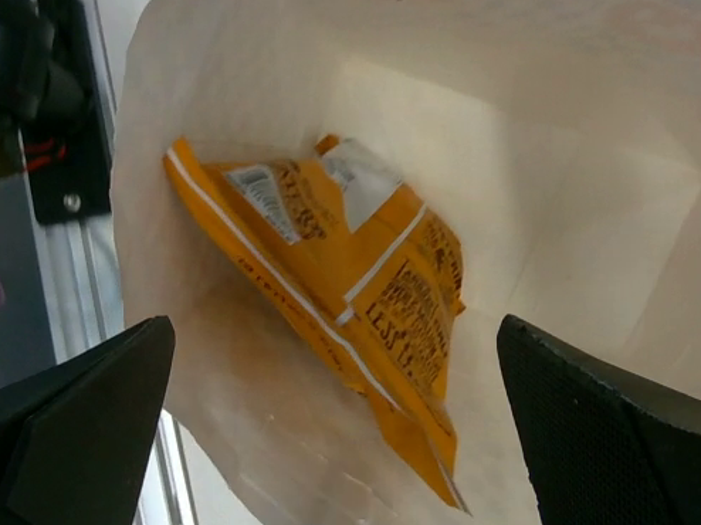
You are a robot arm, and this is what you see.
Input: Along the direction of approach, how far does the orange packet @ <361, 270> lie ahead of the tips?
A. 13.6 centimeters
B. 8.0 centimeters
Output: B. 8.0 centimeters
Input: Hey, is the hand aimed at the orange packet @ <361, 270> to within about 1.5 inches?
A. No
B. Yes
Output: A. No
